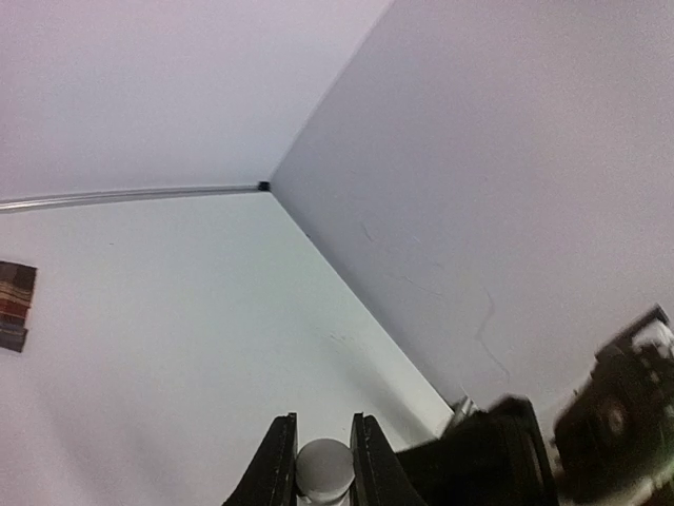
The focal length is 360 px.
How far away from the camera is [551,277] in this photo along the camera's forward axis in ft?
1.976

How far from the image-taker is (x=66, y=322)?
1.262ft

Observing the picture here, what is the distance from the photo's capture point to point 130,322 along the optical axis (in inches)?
17.67

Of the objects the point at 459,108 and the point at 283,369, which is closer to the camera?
the point at 283,369

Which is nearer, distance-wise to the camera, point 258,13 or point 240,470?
point 240,470

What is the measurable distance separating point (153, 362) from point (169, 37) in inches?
19.11

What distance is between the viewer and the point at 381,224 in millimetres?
803

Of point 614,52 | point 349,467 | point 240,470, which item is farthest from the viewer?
point 614,52

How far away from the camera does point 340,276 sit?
859 millimetres

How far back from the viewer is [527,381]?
641 millimetres

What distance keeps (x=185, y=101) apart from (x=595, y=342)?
90.7 cm

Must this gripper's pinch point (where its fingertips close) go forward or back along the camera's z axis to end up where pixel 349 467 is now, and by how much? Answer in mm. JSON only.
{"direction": "back", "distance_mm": 28}

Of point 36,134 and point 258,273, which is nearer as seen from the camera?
point 36,134

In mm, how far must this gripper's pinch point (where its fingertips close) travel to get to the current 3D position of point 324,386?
516

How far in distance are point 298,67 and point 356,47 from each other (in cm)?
17.0

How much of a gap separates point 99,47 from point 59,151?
0.186m

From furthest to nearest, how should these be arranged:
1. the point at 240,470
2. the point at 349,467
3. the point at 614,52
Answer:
the point at 614,52, the point at 240,470, the point at 349,467

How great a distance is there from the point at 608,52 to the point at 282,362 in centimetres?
83.2

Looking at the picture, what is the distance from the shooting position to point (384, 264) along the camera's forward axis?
80.9 centimetres

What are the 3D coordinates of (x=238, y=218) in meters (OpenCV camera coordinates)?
(-0.197, -0.061, 0.773)

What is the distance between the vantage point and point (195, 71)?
21.51 inches

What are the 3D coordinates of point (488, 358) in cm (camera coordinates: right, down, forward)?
(34.1, 24.0, 68.8)

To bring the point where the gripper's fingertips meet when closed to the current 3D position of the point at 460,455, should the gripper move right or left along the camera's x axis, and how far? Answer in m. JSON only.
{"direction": "right", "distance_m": 0.052}

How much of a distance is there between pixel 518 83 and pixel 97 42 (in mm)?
735

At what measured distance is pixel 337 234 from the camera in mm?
872

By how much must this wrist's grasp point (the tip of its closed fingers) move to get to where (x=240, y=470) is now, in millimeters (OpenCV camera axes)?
(-112, 235, 296)

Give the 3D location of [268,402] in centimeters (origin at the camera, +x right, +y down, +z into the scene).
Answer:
(-8.9, 23.1, 49.3)
